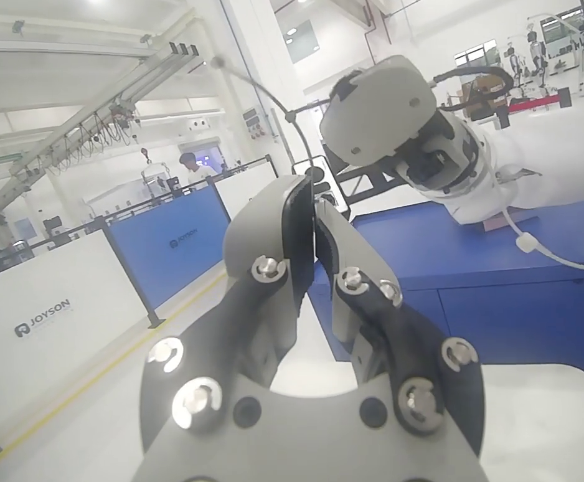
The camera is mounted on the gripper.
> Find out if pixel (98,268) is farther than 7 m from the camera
Nope.
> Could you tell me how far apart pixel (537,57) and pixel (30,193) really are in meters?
9.63 m.
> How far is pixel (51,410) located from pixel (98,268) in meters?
1.14 m.
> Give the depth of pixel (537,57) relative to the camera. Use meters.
4.93 m.
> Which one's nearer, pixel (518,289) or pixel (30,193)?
Pixel (518,289).
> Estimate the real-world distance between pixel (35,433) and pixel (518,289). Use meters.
3.12 m.
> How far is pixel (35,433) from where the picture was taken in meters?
2.25 m.
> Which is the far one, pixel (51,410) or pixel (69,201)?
Pixel (69,201).
